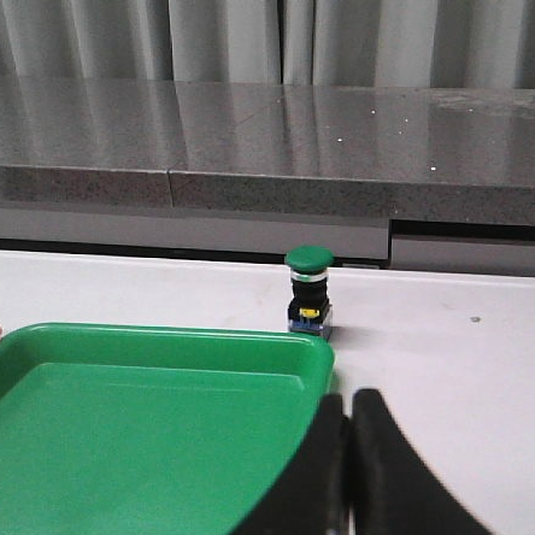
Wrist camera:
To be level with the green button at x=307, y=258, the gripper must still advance 13.2in.
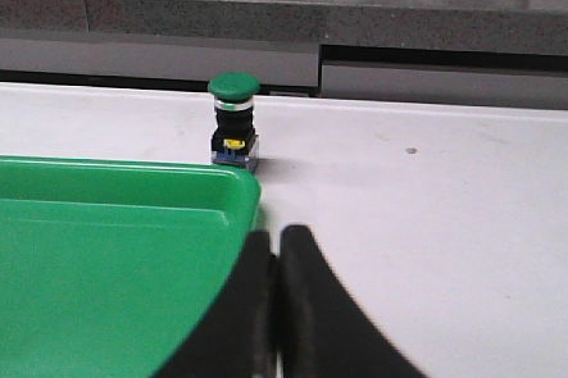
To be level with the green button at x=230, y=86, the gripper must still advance 13.1in.
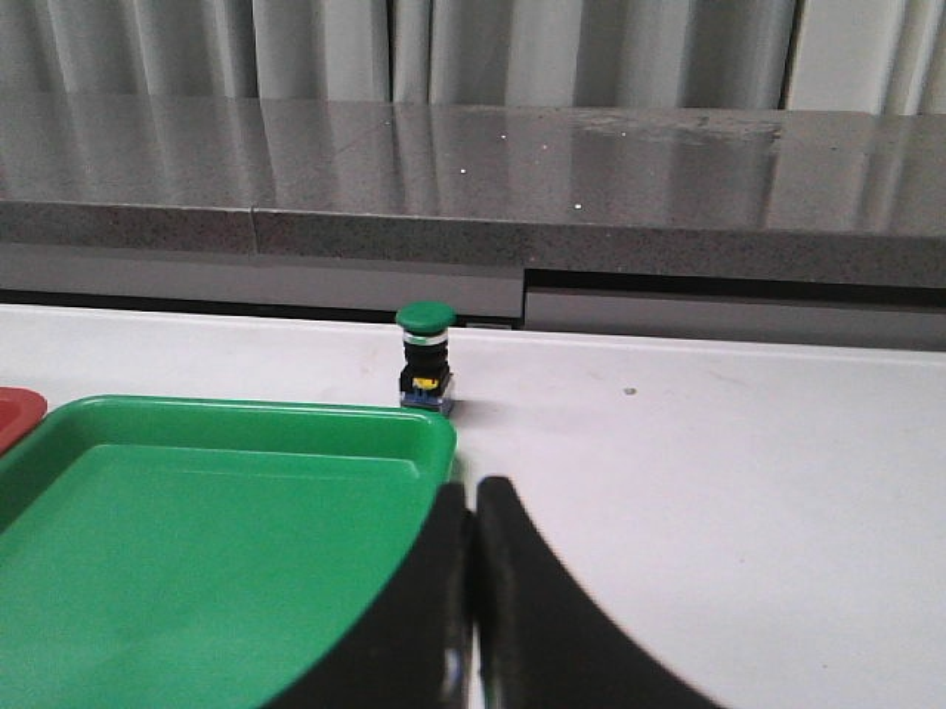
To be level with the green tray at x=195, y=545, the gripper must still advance 8.6in.
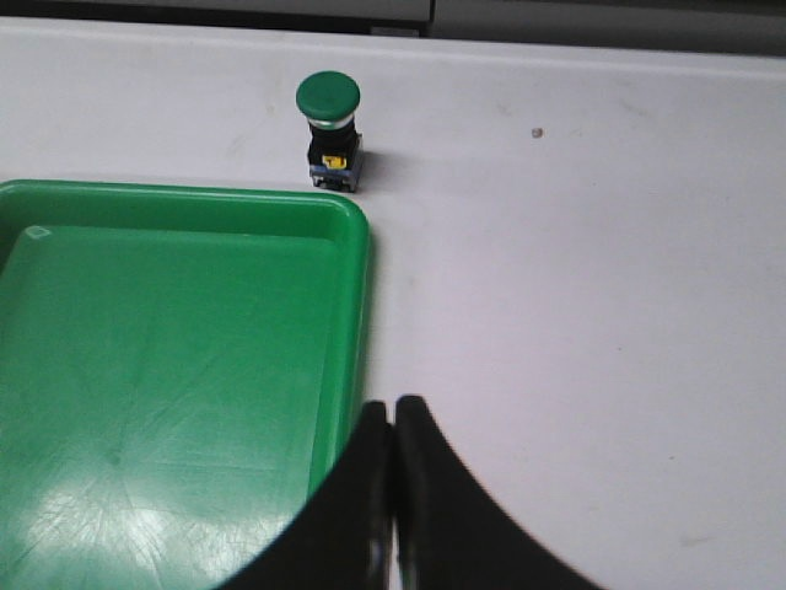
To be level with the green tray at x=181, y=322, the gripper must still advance 9.3in.
